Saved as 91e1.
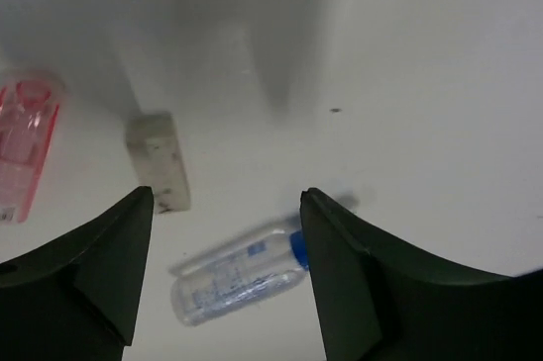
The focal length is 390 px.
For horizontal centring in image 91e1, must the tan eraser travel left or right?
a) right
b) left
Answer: a
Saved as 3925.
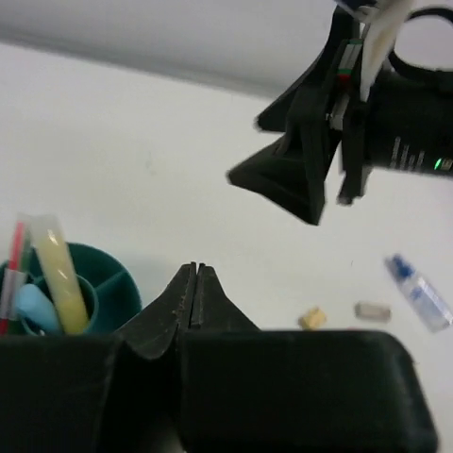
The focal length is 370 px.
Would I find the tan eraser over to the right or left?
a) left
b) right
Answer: b
